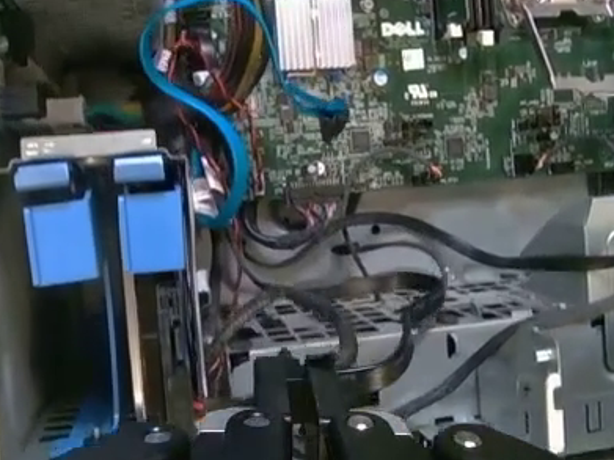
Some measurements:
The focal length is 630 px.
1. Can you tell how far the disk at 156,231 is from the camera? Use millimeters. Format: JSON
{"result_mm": 205}
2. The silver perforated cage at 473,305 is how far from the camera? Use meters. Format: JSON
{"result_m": 0.334}
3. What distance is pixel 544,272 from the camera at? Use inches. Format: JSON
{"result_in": 13.1}
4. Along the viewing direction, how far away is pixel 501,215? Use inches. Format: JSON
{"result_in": 15.9}
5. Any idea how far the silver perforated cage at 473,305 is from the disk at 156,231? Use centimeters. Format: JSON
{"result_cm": 19.1}
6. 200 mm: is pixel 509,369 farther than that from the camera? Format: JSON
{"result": true}
